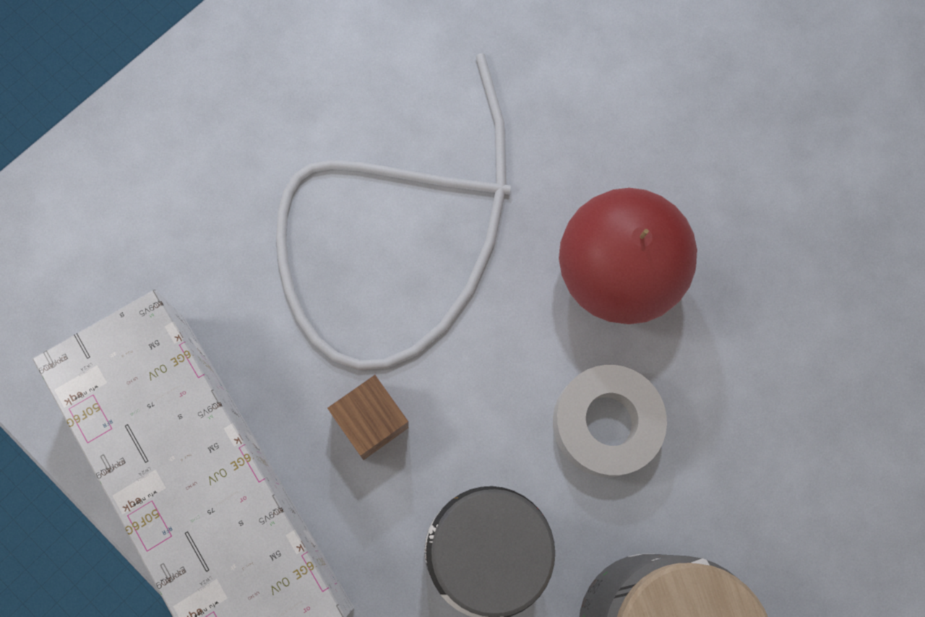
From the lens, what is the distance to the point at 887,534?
57.6cm

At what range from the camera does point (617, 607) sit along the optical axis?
476 mm

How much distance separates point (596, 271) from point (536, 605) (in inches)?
7.88

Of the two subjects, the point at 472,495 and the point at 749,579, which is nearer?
the point at 472,495

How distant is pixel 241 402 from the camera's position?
0.576 meters

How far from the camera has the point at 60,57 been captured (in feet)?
4.806

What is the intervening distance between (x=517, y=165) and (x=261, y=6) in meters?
0.206

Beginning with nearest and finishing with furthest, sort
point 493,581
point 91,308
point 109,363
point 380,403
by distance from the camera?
point 493,581 → point 109,363 → point 380,403 → point 91,308

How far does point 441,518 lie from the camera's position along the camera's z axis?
18.85 inches

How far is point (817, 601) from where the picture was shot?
56.5 cm

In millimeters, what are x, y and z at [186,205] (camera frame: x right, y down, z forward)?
(-177, -66, 604)

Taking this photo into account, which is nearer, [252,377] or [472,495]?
[472,495]

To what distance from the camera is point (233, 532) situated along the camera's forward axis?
48.9cm

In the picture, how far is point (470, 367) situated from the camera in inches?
23.16

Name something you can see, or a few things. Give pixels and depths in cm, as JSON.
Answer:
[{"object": "block", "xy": [368, 417], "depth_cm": 54.4}]

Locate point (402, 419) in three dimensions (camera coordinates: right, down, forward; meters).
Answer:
(-0.034, 0.064, 0.545)

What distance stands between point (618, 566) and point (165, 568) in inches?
9.66

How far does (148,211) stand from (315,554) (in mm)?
246
